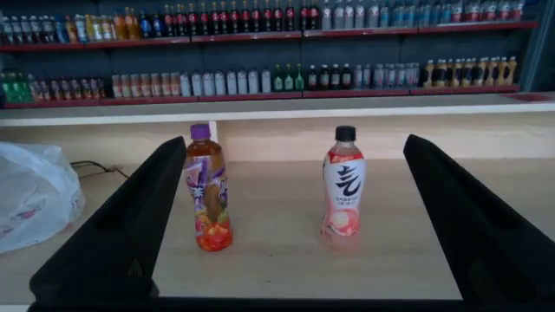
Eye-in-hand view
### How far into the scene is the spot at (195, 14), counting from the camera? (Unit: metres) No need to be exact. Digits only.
1.95

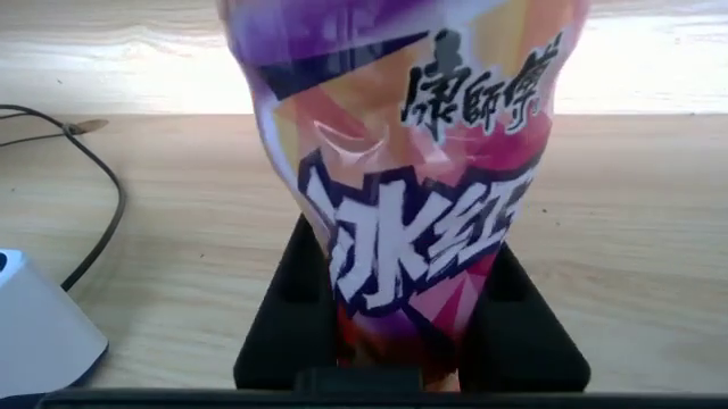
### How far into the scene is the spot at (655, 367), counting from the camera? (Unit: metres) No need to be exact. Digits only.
0.15

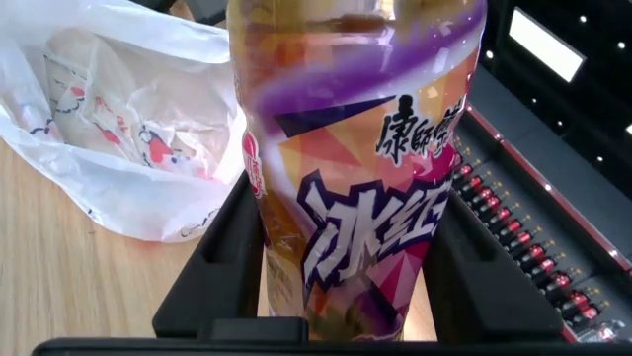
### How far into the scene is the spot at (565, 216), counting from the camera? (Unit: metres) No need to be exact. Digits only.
1.64

